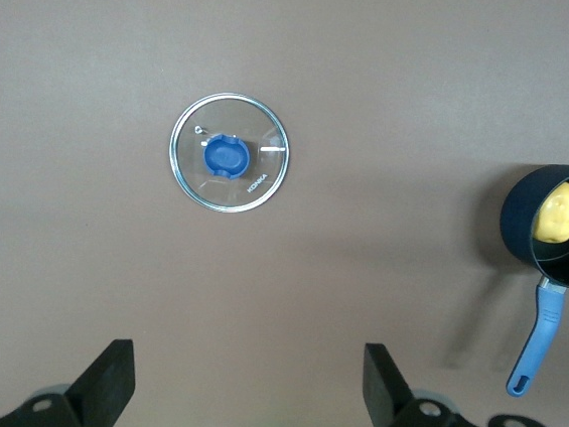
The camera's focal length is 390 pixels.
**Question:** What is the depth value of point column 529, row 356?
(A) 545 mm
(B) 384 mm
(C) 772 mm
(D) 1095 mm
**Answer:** A

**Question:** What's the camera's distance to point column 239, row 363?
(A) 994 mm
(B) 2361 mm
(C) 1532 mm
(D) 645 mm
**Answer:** D

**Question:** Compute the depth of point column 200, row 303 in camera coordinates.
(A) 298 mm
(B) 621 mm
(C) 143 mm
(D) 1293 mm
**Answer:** B

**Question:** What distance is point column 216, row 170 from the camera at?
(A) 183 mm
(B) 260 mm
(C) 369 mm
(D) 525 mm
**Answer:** D

